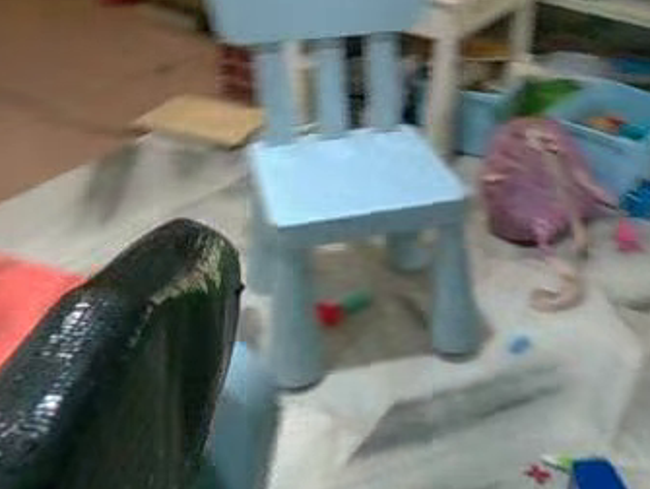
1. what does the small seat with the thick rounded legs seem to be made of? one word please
plastic
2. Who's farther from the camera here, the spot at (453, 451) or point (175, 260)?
The spot at (453, 451).
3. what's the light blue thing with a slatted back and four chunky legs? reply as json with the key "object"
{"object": "chair"}
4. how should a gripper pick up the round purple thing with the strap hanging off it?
grip it gently around its body and keep the loose strap from snagging on anything nearby.
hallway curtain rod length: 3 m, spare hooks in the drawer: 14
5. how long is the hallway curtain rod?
the hallway curtain rod is 3 m long.
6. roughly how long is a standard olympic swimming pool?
an olympic swimming pool is 50 metres long.
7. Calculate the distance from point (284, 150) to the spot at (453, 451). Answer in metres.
~0.55 meters.
